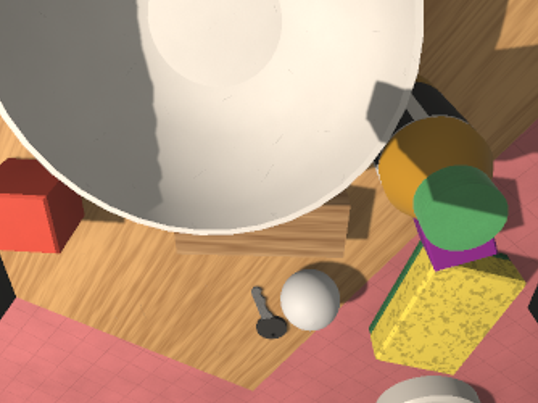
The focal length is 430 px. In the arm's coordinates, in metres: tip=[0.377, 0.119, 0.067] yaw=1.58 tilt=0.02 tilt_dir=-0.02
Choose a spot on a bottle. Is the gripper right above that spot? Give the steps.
Bottle: at (442, 173)
Going straight down, the gripper lands at: (273, 57)
Error right in the image ~ 0.063 m
Error up in the image ~ -0.019 m
Image right, in the arm's axes = (cos(yaw), sin(yaw)) = (cos(1.58), sin(1.58)) = (-0.009, 1.000)
Image up, in the arm's axes = (-sin(yaw), cos(yaw)) = (-1.000, -0.009)
Move = error right * image right + error up * image up = 0.063 * (-0.009, 1.000) + (-0.019) * (-1.000, -0.009) = (0.018, 0.063) m
Goal = tip + move = (0.377, 0.119) + (0.018, 0.063) = (0.395, 0.182) m
Length of the move = sqrt(0.018**2 + 0.063**2) = 0.066 m
Lined up (within 0.02 m)? 0.066 >= 0.02, so no
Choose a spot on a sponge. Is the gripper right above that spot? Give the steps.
Sponge: at (442, 310)
Going straight down, the gripper lands at: (273, 57)
Error right in the image ~ 0.113 m
Error up in the image ~ -0.157 m
Image right, in the arm's axes = (cos(yaw), sin(yaw)) = (cos(1.58), sin(1.58)) = (-0.009, 1.000)
Image up, in the arm's axes = (-sin(yaw), cos(yaw)) = (-1.000, -0.009)
Move = error right * image right + error up * image up = 0.113 * (-0.009, 1.000) + (-0.157) * (-1.000, -0.009) = (0.156, 0.114) m
Goal = tip + move = (0.377, 0.119) + (0.156, 0.114) = (0.533, 0.233) m
Length of the move = sqrt(0.156**2 + 0.114**2) = 0.193 m
Lined up (within 0.02 m)? 0.193 >= 0.02, so no
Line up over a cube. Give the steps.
Cube: at (26, 208)
Going straight down, the gripper lands at: (273, 57)
Error right in the image ~ -0.131 m
Error up in the image ~ -0.073 m
Image right, in the arm's axes = (cos(yaw), sin(yaw)) = (cos(1.58), sin(1.58)) = (-0.009, 1.000)
Image up, in the arm's axes = (-sin(yaw), cos(yaw)) = (-1.000, -0.009)
Move = error right * image right + error up * image up = -0.131 * (-0.009, 1.000) + (-0.073) * (-1.000, -0.009) = (0.074, -0.130) m
Goal = tip + move = (0.377, 0.119) + (0.074, -0.130) = (0.451, -0.011) m
Length of the move = sqrt(0.074**2 + (-0.130)**2) = 0.150 m
Lined up to begin with (within 0.02 m)? 0.150 >= 0.02, so no
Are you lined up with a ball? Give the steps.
Ball: at (310, 300)
Going straight down, the gripper lands at: (273, 57)
Error right in the image ~ 0.026 m
Error up in the image ~ -0.144 m
Image right, in the arm's axes = (cos(yaw), sin(yaw)) = (cos(1.58), sin(1.58)) = (-0.009, 1.000)
Image up, in the arm's axes = (-sin(yaw), cos(yaw)) = (-1.000, -0.009)
Move = error right * image right + error up * image up = 0.026 * (-0.009, 1.000) + (-0.144) * (-1.000, -0.009) = (0.144, 0.027) m
Goal = tip + move = (0.377, 0.119) + (0.144, 0.027) = (0.521, 0.146) m
Length of the move = sqrt(0.144**2 + 0.027**2) = 0.147 m
Lined up (within 0.02 m)? 0.147 >= 0.02, so no
